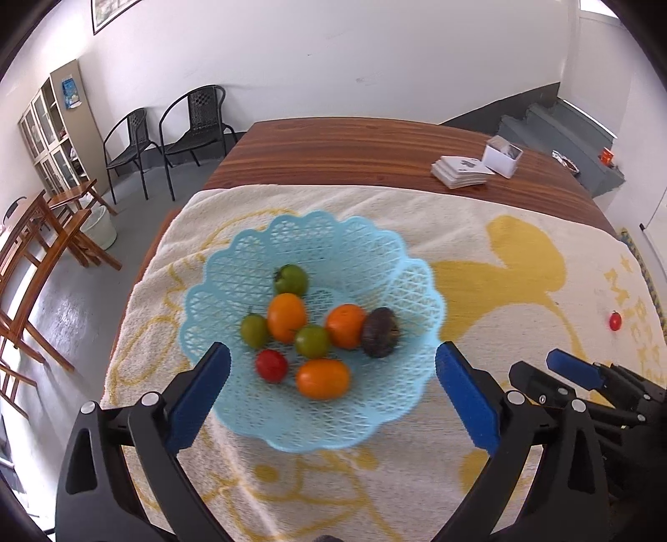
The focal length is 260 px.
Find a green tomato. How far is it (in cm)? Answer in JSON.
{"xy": [290, 279], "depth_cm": 23.6}
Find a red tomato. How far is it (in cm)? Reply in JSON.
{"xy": [272, 365], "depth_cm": 19.3}
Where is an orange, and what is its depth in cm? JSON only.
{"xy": [286, 315], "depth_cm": 21.0}
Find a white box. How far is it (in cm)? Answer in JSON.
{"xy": [499, 151], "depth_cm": 40.0}
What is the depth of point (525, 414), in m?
0.05
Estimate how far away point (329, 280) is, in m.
0.27
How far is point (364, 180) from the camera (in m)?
0.40
